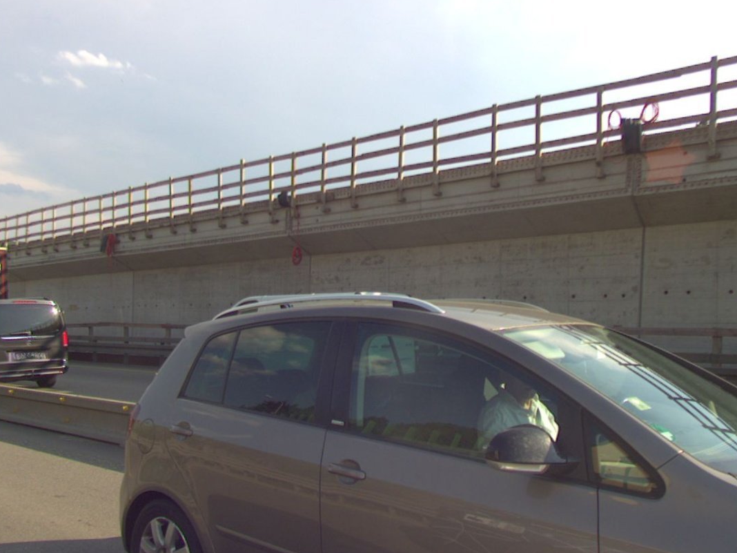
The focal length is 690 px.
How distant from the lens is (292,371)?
4.01 m

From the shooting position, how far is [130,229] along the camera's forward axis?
26067 mm

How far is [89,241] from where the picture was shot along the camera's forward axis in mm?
28136

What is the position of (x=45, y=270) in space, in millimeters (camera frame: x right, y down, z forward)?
(-14815, -290, 30885)

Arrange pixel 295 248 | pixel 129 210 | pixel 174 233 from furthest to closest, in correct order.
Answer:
pixel 129 210, pixel 174 233, pixel 295 248

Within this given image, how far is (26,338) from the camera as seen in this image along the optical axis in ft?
42.8

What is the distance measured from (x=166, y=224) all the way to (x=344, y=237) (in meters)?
8.33

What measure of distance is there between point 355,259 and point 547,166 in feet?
22.0

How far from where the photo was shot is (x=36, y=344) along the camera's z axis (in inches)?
518

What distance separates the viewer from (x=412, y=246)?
62.4ft

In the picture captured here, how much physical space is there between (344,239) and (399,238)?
1.80 meters

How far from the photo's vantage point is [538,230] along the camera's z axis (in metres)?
16.6

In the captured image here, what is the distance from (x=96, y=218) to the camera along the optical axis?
89.7 ft

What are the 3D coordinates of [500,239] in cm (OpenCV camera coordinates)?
(327, -88, 1736)

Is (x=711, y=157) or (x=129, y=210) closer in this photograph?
(x=711, y=157)

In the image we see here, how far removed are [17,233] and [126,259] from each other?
9.77 metres

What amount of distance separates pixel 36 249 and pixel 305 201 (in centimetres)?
1718

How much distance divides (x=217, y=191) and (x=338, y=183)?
5.27m

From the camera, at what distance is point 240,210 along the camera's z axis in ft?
71.9

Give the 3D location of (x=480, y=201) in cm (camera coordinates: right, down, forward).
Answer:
(265, -173, 1668)

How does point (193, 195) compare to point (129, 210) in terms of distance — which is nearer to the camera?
point (193, 195)

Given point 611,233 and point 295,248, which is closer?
point 611,233

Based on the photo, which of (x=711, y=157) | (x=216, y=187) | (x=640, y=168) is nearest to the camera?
(x=711, y=157)
